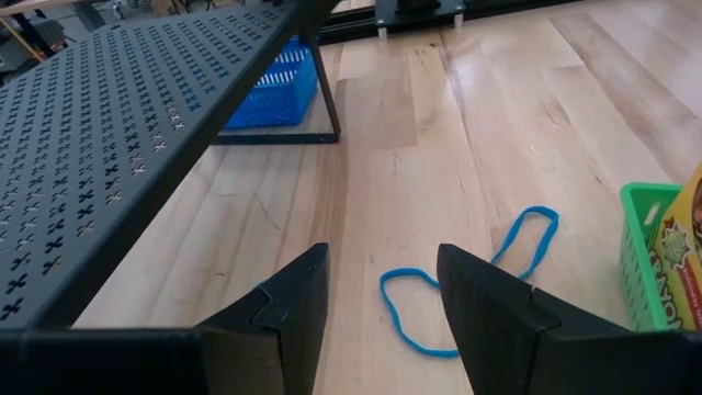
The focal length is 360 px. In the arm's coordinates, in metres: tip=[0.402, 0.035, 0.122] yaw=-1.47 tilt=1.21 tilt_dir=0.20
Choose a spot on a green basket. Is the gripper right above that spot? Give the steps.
Green basket: pixel (647, 198)
Going straight down, the gripper lands: below the picture
Gap right in the picture ≈ 0.135 m
Gap up in the picture ≈ 0.074 m
Picture right, in the arm's axes = (cos(yaw), sin(yaw)) = (cos(-1.47), sin(-1.47)) = (0.101, -0.995)
Picture up, in the arm's axes = (-sin(yaw), cos(yaw)) = (0.995, 0.101)
Move = gap right · picture right + gap up · picture up = 0.135 · (0.101, -0.995) + 0.074 · (0.995, 0.101) = (0.087, -0.127) m
Target = tip + move = (0.402, 0.035) + (0.087, -0.127) = (0.489, -0.092) m
Length of the move = √(0.087² + (-0.127)²) = 0.154 m
Lined up (within 0.02 m)? 0.154 ≥ 0.02, so no
